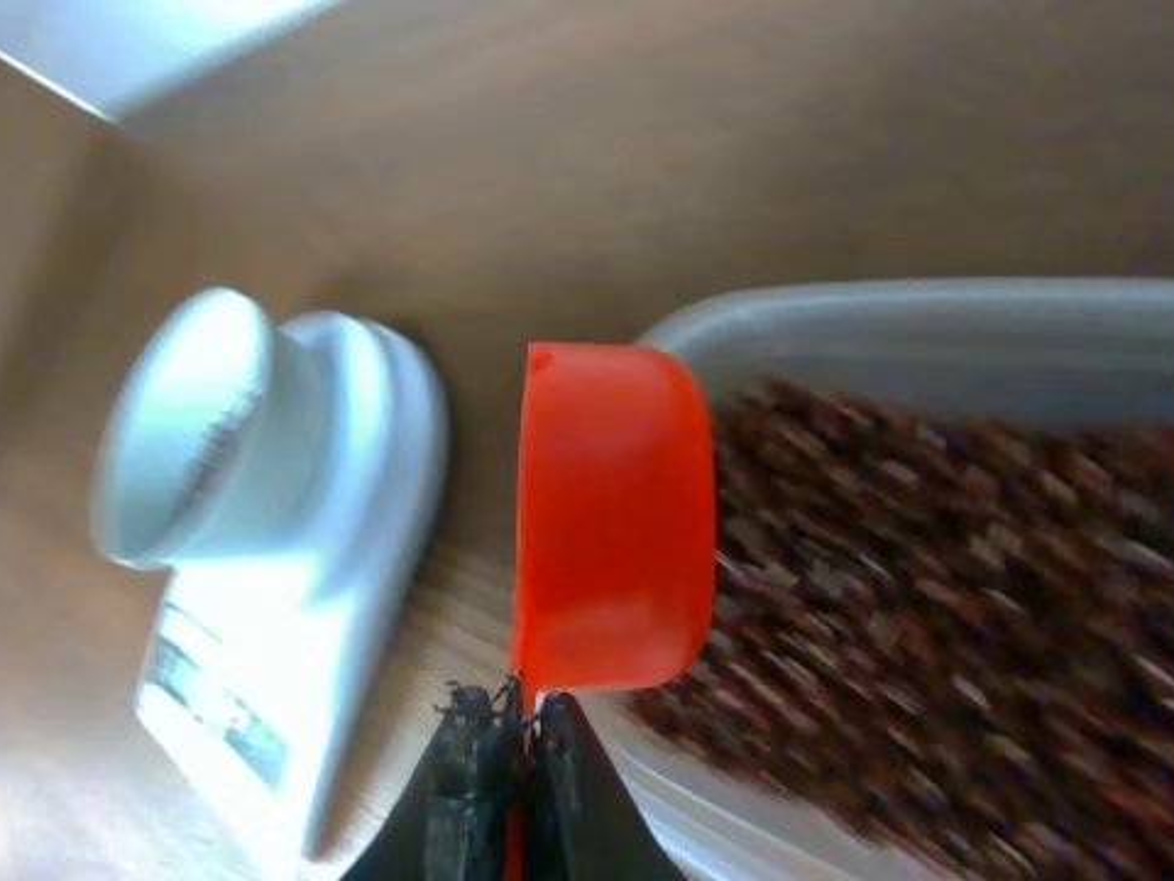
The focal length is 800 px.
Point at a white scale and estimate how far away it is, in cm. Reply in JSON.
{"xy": [277, 620], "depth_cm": 34.3}
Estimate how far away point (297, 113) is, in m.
0.602
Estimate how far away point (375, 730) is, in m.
0.317
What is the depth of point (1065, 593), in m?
0.153
